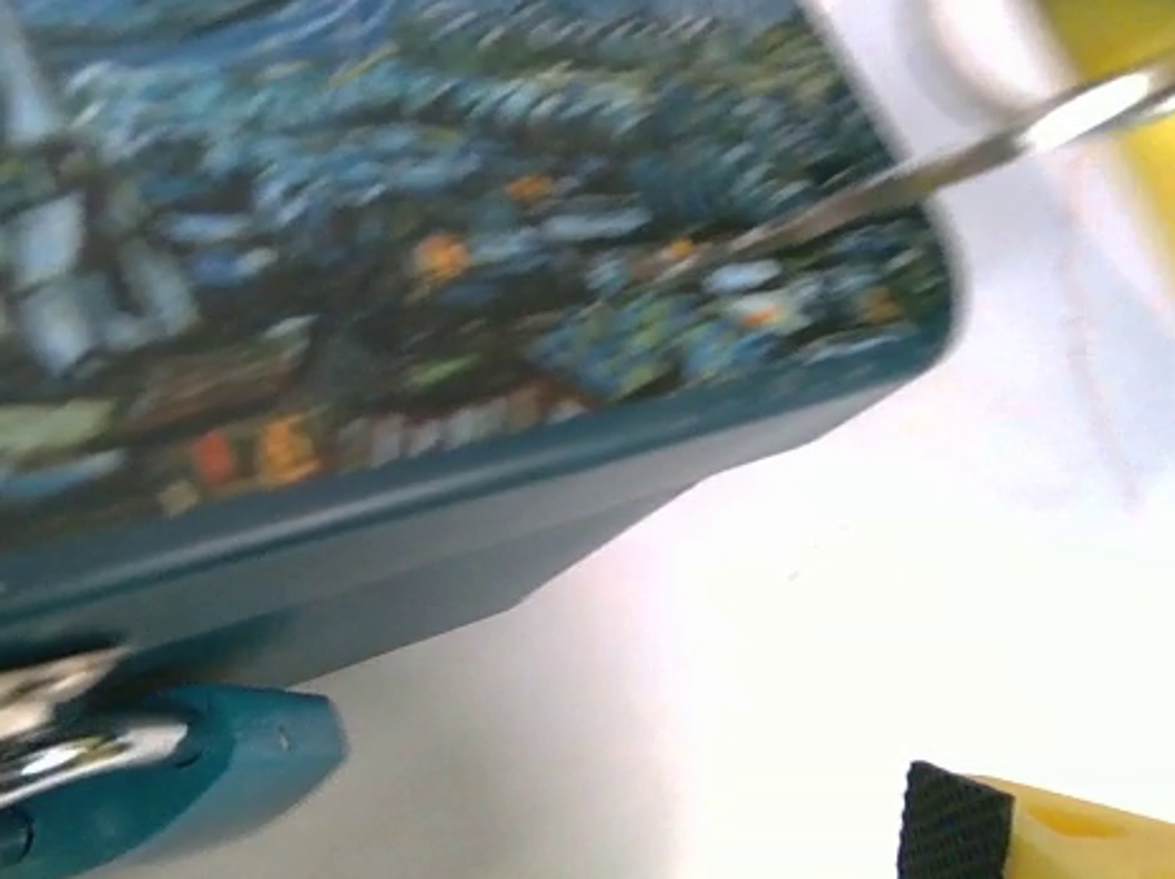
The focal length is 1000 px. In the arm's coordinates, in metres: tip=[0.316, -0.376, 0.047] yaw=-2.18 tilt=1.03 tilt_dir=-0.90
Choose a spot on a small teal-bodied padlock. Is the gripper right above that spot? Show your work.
Small teal-bodied padlock: at (210, 764)
Spot straight below the gripper: (361, 865)
Gap right in the image: about -0.026 m
Gap up in the image: about 0.001 m
Image right, in the arm's axes = (cos(yaw), sin(yaw)) = (cos(-2.18), sin(-2.18)) = (-0.572, -0.820)
Image up, in the arm's axes = (-sin(yaw), cos(yaw)) = (0.820, -0.572)
Move = gap right * image right + gap up * image up = -0.026 * (-0.572, -0.820) + 0.001 * (0.820, -0.572) = (0.016, 0.021) m
New position = tip + move = (0.316, -0.376) + (0.016, 0.021) = (0.332, -0.355) m
Length of the move = sqrt(0.016^2 + 0.021^2) = 0.026 m
Lined up (within 0.02 m)? 0.026 >= 0.02, so no
